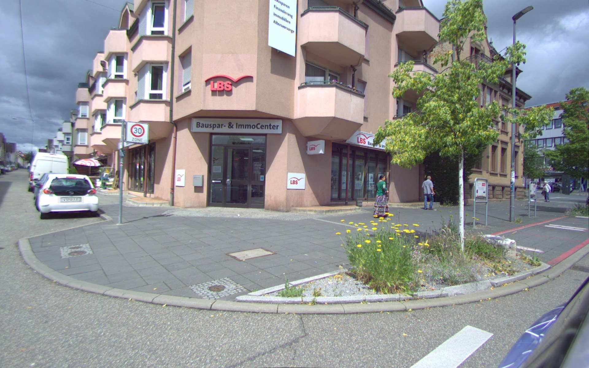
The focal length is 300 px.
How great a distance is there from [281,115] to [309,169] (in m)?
2.55

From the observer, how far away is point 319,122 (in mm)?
11575

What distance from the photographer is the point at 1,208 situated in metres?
11.9

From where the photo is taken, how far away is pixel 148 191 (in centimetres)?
1699

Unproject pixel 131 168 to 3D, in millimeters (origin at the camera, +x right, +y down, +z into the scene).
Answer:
(-10577, -767, 20249)

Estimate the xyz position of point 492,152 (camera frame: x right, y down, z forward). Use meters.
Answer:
(15.35, -2.04, 23.15)

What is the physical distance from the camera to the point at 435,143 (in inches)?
212

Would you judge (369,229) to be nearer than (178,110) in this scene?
Yes

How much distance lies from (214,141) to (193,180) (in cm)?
303

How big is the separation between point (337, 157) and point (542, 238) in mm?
8268

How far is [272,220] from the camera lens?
9501mm

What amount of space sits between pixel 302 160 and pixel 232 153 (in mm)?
5302

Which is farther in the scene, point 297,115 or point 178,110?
point 178,110

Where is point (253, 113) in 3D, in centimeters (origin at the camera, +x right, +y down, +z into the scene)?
(-141, -245, 1168)

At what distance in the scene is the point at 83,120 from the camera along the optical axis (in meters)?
31.9

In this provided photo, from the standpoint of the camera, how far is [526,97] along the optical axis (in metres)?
27.5

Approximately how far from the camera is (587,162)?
16.7 m

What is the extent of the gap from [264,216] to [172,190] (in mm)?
5095

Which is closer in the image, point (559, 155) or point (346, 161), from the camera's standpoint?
point (346, 161)

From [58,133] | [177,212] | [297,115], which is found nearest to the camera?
[177,212]

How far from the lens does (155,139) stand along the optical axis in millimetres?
15396

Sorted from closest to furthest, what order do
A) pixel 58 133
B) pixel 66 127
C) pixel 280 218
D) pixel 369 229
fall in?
pixel 369 229, pixel 280 218, pixel 66 127, pixel 58 133

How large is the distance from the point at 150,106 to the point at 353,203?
33.1ft
